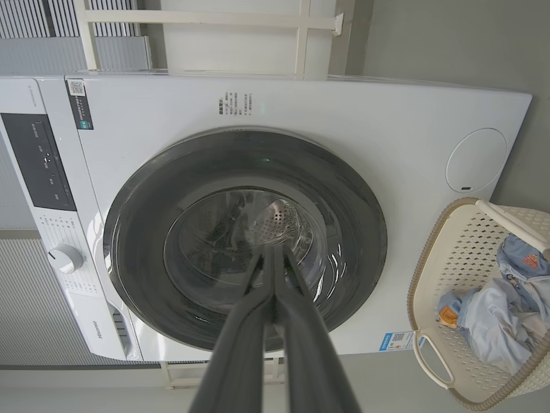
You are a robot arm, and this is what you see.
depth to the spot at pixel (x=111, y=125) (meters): 0.388
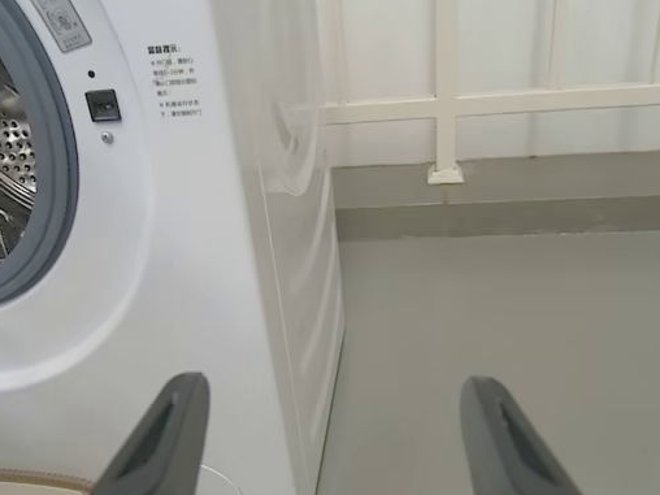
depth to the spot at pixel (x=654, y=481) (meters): 0.650
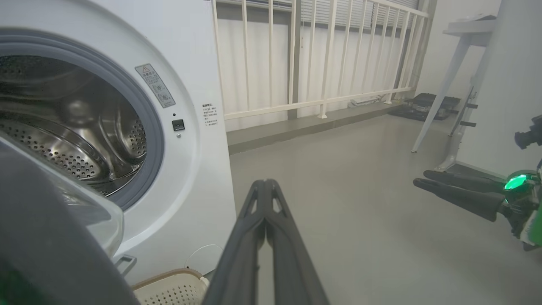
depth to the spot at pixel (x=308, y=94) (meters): 1.445
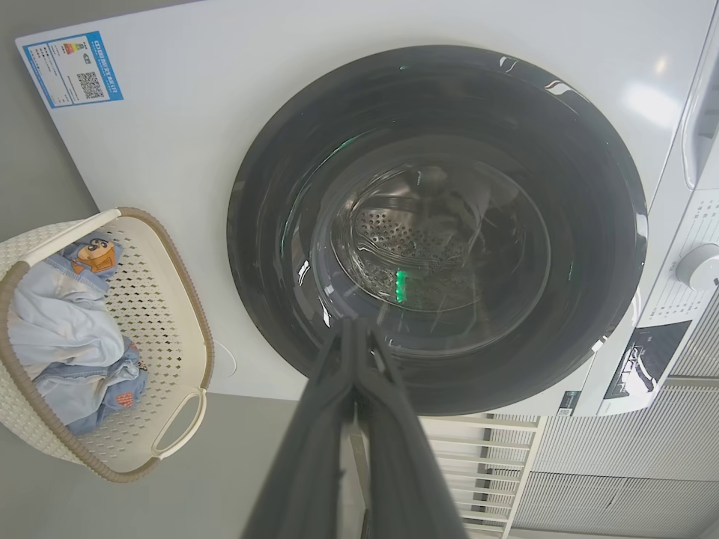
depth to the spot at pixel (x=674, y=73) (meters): 0.323
